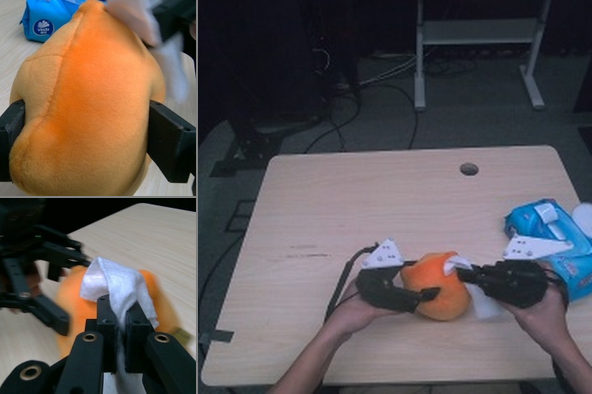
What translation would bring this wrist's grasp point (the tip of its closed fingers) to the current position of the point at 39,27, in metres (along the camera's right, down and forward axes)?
(-0.091, -0.129, 0.177)

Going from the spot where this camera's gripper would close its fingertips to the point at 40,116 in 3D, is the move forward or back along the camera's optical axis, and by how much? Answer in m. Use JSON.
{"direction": "back", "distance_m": 0.040}

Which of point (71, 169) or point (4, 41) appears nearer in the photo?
point (71, 169)

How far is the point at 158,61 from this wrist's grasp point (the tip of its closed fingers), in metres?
0.06

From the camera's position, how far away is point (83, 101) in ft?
0.24

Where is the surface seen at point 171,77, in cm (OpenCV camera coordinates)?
(5.3, -1.5, 14.0)

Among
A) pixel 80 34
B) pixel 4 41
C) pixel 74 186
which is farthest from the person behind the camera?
pixel 4 41

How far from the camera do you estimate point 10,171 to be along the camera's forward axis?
0.209 ft

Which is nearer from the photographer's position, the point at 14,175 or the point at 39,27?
the point at 14,175

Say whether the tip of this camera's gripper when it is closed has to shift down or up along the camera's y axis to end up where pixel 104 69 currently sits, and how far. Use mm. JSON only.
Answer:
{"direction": "up", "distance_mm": 20}

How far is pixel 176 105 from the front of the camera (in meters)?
0.29

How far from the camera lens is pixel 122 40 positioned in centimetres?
9.1

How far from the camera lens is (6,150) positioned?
2.53 inches

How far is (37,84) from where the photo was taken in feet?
0.26

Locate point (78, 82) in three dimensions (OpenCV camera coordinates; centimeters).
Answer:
(-0.8, -0.6, 7.5)

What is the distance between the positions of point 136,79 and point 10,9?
1.374 ft

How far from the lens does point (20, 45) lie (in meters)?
0.29

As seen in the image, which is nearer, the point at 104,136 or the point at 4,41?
the point at 104,136

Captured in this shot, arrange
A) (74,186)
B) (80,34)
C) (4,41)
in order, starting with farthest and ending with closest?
(4,41) > (80,34) > (74,186)

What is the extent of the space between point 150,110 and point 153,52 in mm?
51

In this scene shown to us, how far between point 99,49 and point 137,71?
0.02 meters

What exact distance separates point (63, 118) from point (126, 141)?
2.6cm

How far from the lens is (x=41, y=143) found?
0.07 m

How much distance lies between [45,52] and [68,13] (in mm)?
238

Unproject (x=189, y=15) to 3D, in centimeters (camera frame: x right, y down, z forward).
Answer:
(5.0, -4.6, 10.8)

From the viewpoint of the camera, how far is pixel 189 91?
0.34 meters

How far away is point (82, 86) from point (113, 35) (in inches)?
1.30
